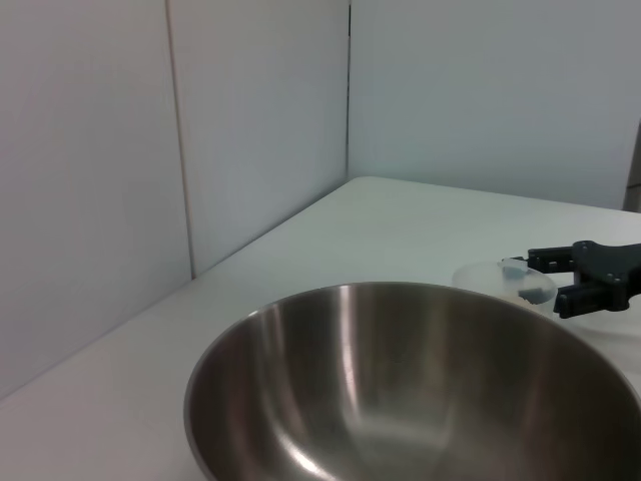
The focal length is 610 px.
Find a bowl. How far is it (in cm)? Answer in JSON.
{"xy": [420, 390], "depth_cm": 41.0}
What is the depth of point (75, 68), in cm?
44.0
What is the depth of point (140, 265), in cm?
54.0
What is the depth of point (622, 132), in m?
0.790
